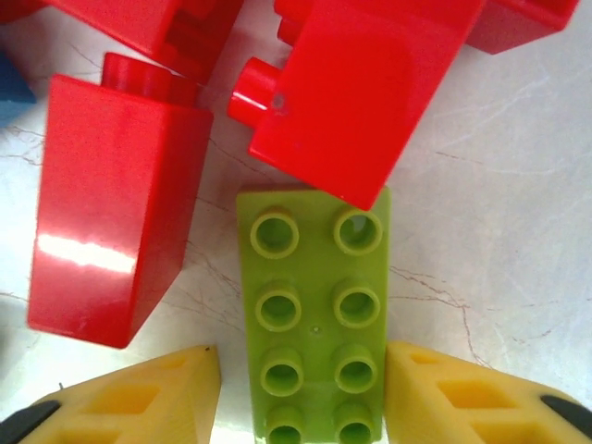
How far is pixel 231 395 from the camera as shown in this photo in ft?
0.31

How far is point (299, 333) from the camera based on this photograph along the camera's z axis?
0.08 metres

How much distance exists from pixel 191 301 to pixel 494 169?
0.248 ft

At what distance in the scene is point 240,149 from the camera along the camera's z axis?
7.8cm

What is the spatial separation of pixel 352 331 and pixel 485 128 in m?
0.05

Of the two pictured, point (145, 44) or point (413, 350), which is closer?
point (145, 44)

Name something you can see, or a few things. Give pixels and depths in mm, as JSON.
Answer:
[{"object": "red brick", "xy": [361, 92], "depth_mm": 47}, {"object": "long lime green brick", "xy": [314, 305], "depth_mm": 77}]

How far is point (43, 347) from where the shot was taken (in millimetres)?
89

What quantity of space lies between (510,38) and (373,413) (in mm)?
82

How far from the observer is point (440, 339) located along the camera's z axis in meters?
0.09

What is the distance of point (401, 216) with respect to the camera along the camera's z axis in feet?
0.27

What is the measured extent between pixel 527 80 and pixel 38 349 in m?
0.13

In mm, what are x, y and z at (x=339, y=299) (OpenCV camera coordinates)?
(10, 15, 73)

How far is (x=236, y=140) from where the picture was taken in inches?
3.05

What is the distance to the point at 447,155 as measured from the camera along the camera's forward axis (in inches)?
3.10

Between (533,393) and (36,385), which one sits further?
(36,385)

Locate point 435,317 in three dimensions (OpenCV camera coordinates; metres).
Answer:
(0.035, 0.023, 0.089)
